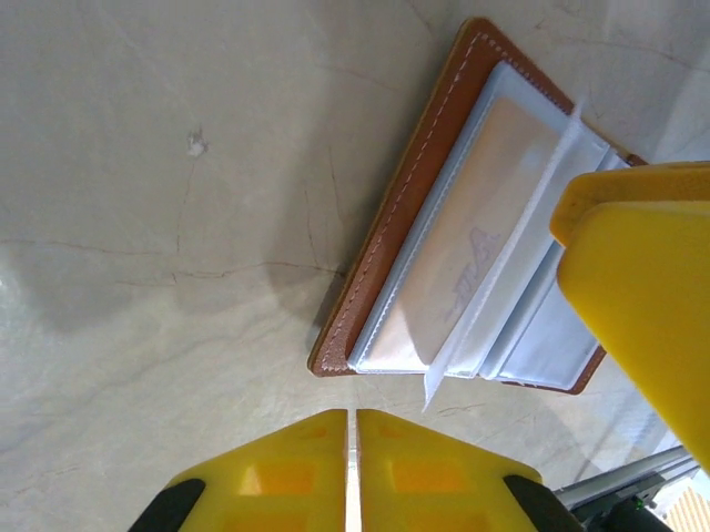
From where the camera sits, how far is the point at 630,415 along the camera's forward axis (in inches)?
13.34

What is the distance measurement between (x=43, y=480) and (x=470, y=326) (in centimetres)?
13.2

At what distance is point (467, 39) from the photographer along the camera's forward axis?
10.5cm

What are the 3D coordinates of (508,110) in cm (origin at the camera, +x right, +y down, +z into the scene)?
(4.3, -4.2, 11.7)

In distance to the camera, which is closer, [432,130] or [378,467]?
[378,467]

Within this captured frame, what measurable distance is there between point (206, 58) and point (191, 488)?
76mm

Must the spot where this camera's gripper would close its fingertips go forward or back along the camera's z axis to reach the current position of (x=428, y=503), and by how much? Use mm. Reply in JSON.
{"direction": "back", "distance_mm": 36}

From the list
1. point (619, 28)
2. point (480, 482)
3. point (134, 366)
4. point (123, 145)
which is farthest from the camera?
point (619, 28)

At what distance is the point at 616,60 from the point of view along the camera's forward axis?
14.5 cm

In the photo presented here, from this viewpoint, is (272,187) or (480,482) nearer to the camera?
(480,482)

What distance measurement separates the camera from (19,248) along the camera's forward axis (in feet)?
0.272

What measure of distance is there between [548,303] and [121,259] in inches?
5.93

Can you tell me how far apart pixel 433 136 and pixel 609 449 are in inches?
14.14

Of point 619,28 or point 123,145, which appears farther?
point 619,28

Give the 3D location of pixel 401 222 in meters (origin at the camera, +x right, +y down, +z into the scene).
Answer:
(0.014, -0.012, 0.120)

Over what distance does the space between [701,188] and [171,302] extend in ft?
0.398

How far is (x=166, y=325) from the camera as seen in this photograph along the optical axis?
10.6 cm

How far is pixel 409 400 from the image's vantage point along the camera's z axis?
6.84 inches

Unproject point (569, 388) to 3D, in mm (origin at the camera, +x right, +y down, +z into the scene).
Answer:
(106, 58, 207)

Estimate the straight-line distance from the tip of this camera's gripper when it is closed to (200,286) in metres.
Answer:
0.050

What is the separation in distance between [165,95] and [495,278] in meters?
0.113

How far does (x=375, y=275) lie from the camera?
0.124m

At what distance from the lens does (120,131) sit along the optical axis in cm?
8.3

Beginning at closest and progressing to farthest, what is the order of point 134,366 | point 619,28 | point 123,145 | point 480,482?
1. point 480,482
2. point 123,145
3. point 134,366
4. point 619,28

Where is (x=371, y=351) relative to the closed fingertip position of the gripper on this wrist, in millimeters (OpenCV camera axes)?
(6, -9, 41)

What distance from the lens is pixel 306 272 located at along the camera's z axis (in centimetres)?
12.0

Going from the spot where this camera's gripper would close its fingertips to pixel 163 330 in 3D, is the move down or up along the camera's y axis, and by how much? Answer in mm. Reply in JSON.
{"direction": "up", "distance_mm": 20}
